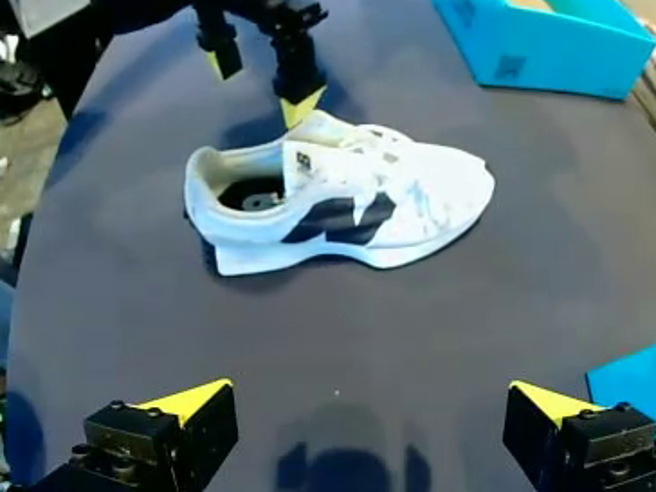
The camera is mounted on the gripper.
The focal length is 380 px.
From the camera's viewpoint, the closer of point (255, 94) and point (154, 491) is point (154, 491).
The real-world distance between point (54, 191) and point (483, 354) is approximately 0.57 metres.
In camera coordinates, point (555, 363) has a depth of 0.31 metres.
